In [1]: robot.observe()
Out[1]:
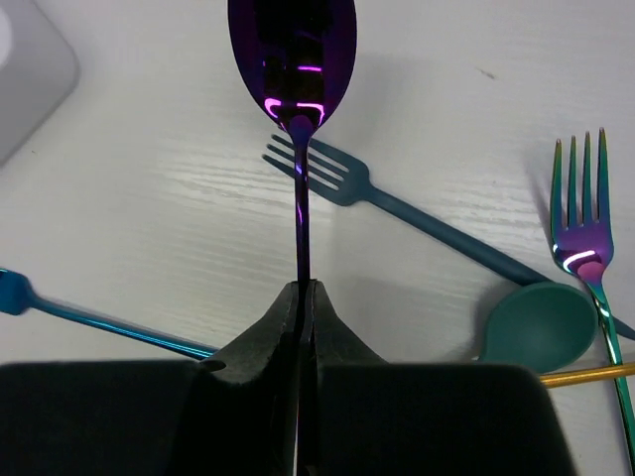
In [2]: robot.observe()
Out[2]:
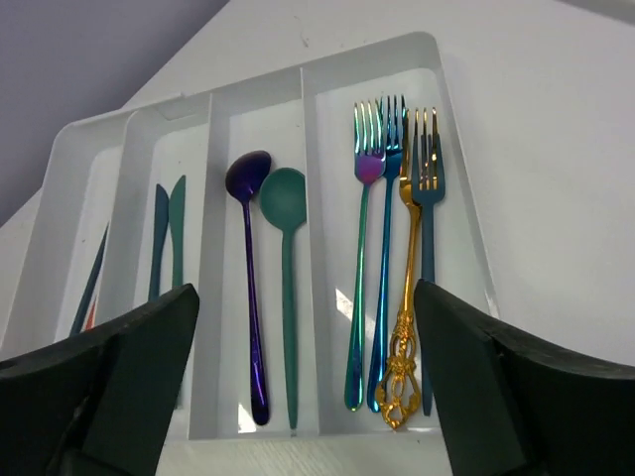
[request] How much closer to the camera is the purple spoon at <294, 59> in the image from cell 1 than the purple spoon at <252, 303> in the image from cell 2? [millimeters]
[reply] 148
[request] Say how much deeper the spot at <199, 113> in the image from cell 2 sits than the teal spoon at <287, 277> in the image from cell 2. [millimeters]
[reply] 77
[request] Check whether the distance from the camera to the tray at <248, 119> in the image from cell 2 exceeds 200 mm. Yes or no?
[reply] yes
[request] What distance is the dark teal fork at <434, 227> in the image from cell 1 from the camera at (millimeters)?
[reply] 175
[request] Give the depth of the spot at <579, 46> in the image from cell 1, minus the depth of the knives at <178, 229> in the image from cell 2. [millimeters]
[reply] -152
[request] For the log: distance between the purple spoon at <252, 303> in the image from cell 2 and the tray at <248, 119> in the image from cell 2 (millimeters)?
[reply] 165
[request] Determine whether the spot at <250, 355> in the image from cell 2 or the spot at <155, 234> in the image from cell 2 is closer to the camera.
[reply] spot at <250, 355> in the image from cell 2
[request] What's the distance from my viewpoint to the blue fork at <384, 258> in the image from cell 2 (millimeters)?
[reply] 257
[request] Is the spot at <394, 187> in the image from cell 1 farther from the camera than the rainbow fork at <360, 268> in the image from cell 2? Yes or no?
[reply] no
